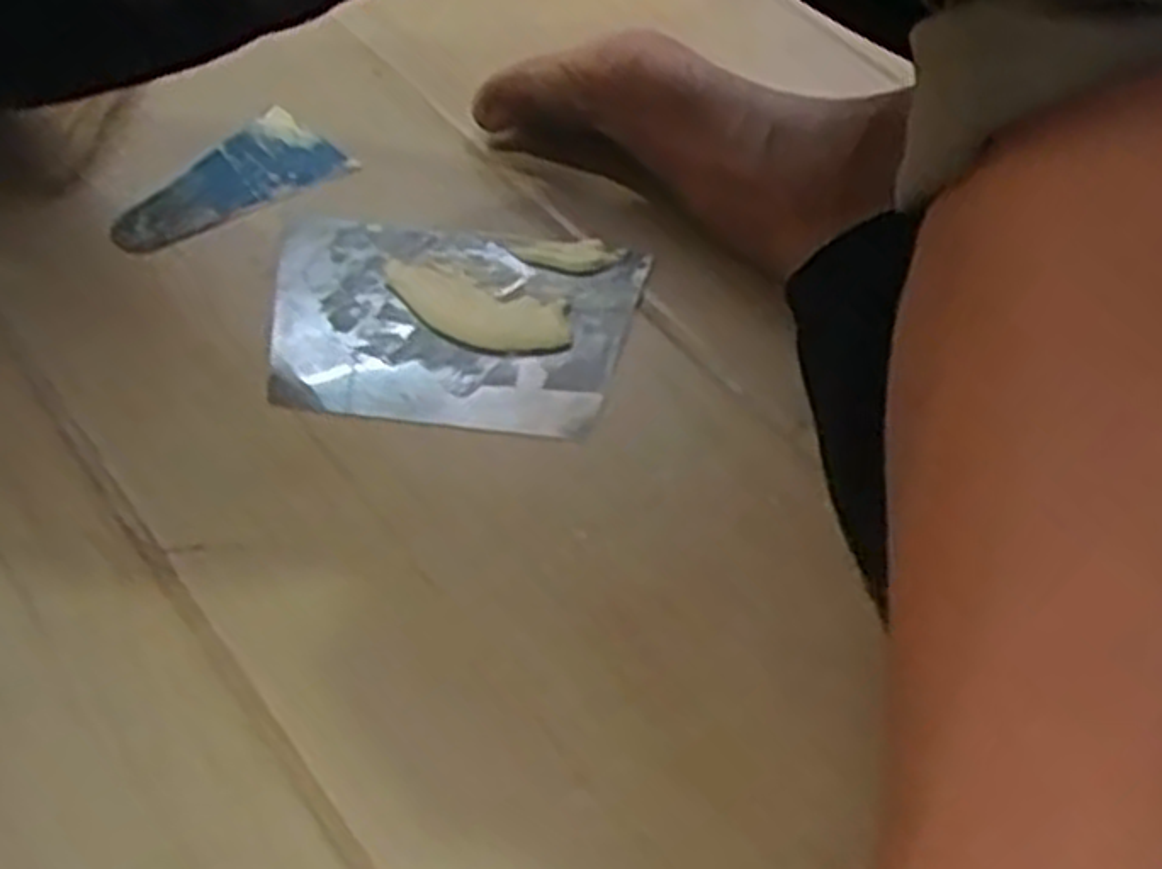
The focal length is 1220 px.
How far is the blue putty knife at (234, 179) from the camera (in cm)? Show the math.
Opposite edges: (111, 239), (337, 147)
Physical size across the view ≈ 9.8 cm
Apparent size = √((337 − 111)² + (239 − 147)²) = 244 px
Depth = focal length × physical size ÷ apparent size = 1220 × 9.8 ÷ 244 = 49.0 cm
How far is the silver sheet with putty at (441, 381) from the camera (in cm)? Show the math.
Opposite edges: (273, 303), (624, 343)
Physical size across the view ≈ 13.2 cm
Apparent size = √((624 − 273)² + (343 − 303)²) = 353 px
Depth = focal length × physical size ÷ apparent size = 1220 × 13.2 ÷ 353 = 45.6 cm
